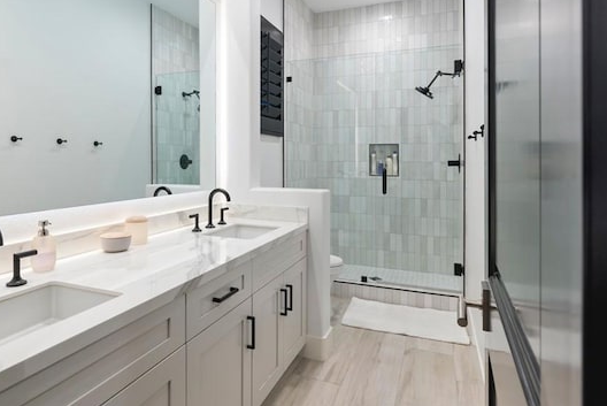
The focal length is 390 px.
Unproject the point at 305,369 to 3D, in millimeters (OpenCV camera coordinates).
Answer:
(7, 964, 2279)

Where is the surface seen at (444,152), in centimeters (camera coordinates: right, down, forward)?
(128, -46, 365)

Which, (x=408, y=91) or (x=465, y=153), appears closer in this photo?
(x=465, y=153)

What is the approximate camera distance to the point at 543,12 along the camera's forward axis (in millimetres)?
331

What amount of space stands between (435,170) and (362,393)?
2276 millimetres

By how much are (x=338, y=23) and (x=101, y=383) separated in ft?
13.3

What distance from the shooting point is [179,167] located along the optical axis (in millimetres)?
2221

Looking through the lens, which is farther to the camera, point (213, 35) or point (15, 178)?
point (213, 35)

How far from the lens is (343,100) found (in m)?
3.94

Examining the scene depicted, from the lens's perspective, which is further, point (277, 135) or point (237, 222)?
point (277, 135)

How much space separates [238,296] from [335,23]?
349 centimetres

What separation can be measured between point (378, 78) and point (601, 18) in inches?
149

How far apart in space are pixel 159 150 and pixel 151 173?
5.5 inches

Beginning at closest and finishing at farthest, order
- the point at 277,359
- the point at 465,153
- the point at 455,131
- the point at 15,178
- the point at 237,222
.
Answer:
the point at 15,178
the point at 277,359
the point at 237,222
the point at 465,153
the point at 455,131

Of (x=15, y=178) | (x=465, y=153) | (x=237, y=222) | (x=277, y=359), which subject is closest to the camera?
(x=15, y=178)

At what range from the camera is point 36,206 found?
4.58ft

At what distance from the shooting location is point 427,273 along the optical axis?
3767 millimetres

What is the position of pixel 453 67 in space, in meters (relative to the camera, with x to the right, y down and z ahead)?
(1.32, -1.20, 3.55)

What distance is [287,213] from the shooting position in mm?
2350

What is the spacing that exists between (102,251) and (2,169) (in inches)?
18.1

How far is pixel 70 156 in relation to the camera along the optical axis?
1.55 meters

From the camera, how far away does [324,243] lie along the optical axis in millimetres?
2379

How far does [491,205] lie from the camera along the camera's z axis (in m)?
0.76
